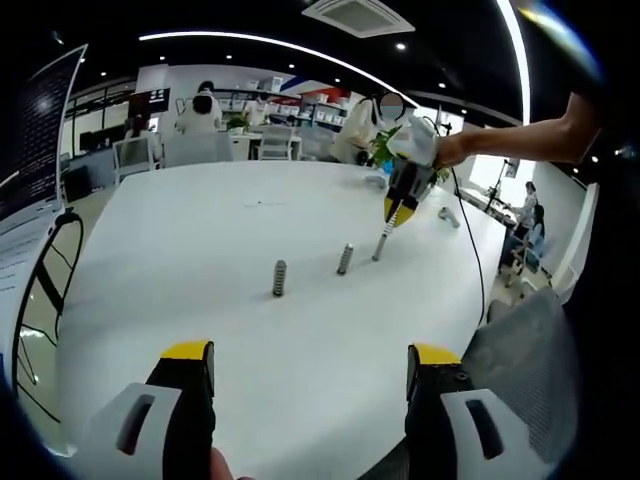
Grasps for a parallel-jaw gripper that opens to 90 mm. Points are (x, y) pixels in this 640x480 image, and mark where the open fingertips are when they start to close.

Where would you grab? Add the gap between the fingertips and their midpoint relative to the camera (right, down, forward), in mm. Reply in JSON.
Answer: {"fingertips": [[273, 268], [286, 293]], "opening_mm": 52, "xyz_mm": [-50, 43, 288]}

